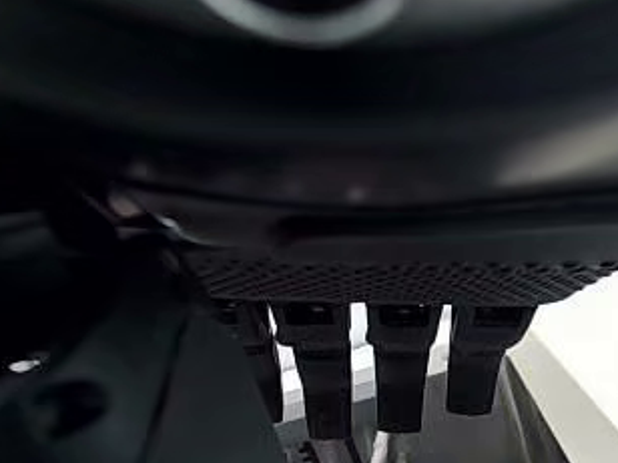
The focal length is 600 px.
I need to know if the spot at <616, 237> is closer than 5 cm to the camera.
[a] Yes [b] No
b
Say the depth of the spot at <115, 429>.
[a] 8 cm [b] 5 cm [c] 13 cm
b
what's the real distance the spot at <616, 237> to the spot at <305, 31>
[a] 2 cm [b] 4 cm [c] 1 cm
b
Could you work out the distance between the spot at <3, 63> and the spot at <554, 229>?
[a] 5 cm [b] 2 cm
a
Depth estimate for the spot at <3, 63>, please.
[a] 15 cm [b] 8 cm [c] 6 cm [d] 11 cm
c
The spot at <305, 31> — depth?
[a] 3 cm [b] 1 cm [c] 5 cm
c
camera to the spot at <554, 229> distance pls
[a] 6 cm [b] 13 cm [c] 18 cm [d] 9 cm
a
Give the depth of the spot at <576, 125> relative to the camera.
[a] 2 cm [b] 5 cm [c] 3 cm
b
